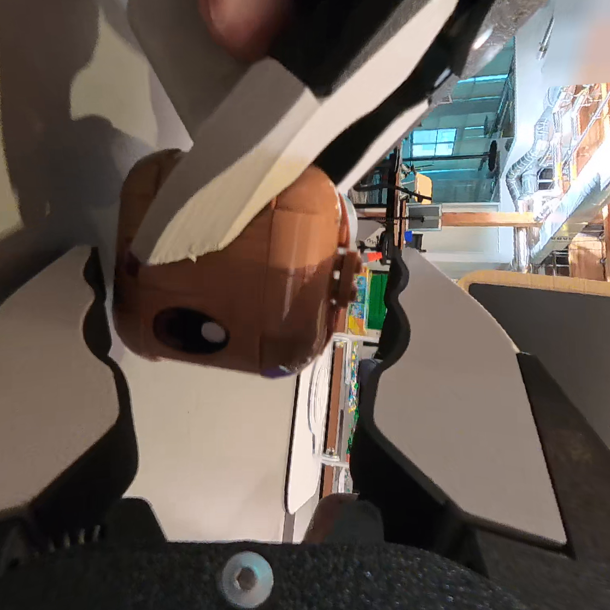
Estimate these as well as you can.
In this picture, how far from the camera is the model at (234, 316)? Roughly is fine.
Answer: The model at (234, 316) sits about 11 cm away.
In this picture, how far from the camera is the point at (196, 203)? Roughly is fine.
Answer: The point at (196, 203) sits about 9 cm away.
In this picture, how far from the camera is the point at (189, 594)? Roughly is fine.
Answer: The point at (189, 594) sits about 5 cm away.
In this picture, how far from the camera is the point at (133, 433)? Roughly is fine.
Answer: The point at (133, 433) sits about 7 cm away.
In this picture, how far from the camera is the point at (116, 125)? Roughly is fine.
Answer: The point at (116, 125) sits about 14 cm away.
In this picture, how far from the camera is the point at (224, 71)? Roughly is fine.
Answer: The point at (224, 71) sits about 9 cm away.
